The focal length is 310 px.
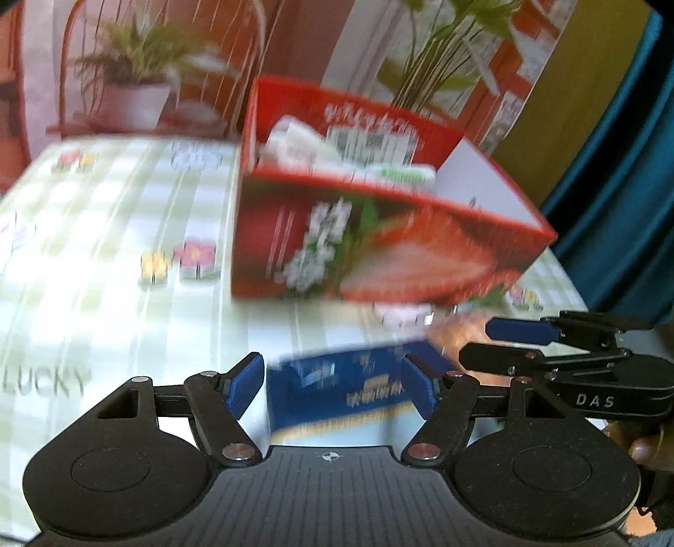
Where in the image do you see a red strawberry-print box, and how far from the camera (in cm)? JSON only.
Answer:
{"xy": [379, 253], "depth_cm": 24.2}

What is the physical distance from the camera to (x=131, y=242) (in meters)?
0.255

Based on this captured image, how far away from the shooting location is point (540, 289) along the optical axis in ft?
1.370

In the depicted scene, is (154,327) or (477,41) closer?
(154,327)

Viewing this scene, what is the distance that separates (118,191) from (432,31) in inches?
21.07

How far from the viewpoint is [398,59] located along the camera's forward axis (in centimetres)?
43.6

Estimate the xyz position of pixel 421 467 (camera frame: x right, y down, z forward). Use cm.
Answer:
(1.8, 3.9, 5.4)

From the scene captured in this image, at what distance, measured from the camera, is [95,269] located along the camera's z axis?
223mm

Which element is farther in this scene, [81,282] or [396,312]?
[396,312]

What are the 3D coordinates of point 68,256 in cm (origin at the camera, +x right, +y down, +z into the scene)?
(-26.1, -2.2, 22.0)

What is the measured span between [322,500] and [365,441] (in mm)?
181

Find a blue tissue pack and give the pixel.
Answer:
[341,391]

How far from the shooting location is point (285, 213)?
0.197 m

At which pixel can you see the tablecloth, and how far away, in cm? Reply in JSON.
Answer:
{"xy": [105, 261], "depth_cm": 23.2}

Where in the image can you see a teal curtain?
(624, 189)

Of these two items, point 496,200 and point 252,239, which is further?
point 496,200

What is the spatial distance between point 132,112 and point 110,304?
0.398 metres

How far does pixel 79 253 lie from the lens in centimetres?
22.6

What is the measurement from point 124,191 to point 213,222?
0.421ft

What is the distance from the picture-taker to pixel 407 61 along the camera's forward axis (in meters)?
0.437

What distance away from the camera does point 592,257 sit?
1.903 ft
